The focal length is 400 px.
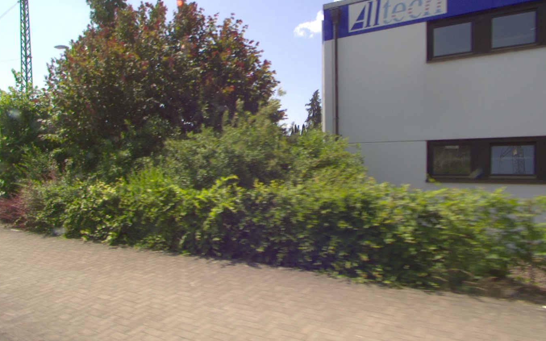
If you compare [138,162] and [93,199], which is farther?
[138,162]

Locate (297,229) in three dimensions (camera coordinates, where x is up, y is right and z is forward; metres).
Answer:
(-0.75, 0.32, 5.20)

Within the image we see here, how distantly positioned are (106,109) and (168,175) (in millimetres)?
2678

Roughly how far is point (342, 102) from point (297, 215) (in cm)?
675

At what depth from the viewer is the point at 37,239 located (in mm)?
7309

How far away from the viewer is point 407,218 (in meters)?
4.50

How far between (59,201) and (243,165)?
12.5 feet

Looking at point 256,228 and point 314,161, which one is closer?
point 256,228

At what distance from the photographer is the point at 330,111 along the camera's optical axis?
11459mm

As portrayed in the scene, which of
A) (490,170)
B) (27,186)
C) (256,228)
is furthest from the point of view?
(490,170)

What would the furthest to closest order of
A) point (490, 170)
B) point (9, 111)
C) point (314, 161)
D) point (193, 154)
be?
1. point (9, 111)
2. point (490, 170)
3. point (314, 161)
4. point (193, 154)

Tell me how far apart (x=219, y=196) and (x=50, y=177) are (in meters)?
6.07

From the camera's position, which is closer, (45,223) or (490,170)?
(45,223)

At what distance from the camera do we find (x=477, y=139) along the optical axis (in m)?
9.57

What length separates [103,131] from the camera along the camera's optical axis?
8248mm

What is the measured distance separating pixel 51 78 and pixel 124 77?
7.67 feet

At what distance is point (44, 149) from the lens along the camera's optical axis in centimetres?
1132

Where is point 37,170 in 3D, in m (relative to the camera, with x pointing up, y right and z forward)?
(-0.01, -5.96, 9.80)

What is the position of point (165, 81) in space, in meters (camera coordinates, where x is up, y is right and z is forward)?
(1.89, -2.40, 8.69)

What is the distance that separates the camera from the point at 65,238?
23.8 feet

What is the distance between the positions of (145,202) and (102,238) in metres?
1.62

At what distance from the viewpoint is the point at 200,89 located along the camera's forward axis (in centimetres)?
881

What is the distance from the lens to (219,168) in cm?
653
